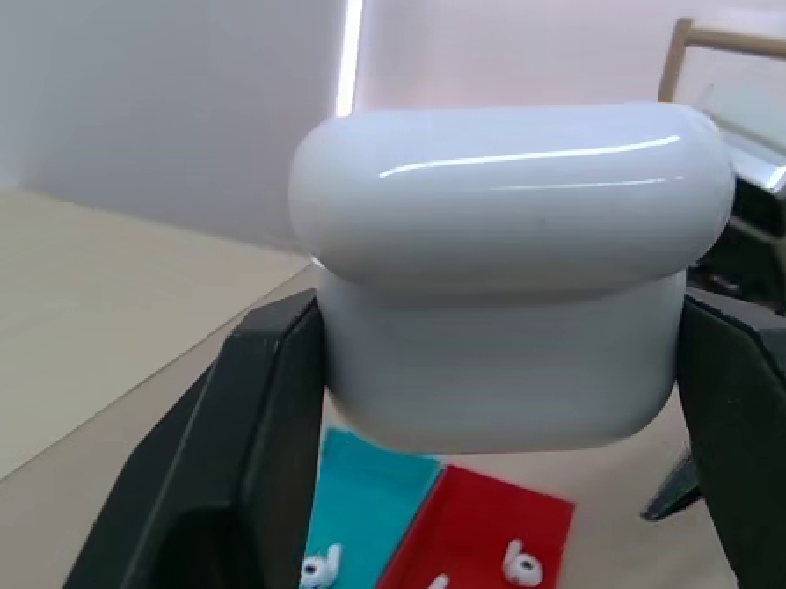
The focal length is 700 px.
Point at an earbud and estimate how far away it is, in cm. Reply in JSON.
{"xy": [521, 567], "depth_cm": 33.8}
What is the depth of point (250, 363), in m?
0.078
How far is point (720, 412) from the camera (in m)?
0.085
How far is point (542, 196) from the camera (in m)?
0.077
